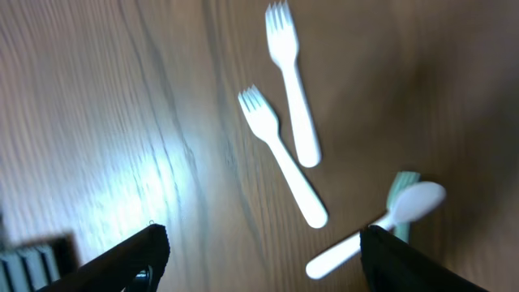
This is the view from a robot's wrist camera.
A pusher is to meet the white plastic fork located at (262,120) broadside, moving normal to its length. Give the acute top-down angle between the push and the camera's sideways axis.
33°
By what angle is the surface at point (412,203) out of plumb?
81°
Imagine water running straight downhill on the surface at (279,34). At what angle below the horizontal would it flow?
1°
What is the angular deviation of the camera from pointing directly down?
4°
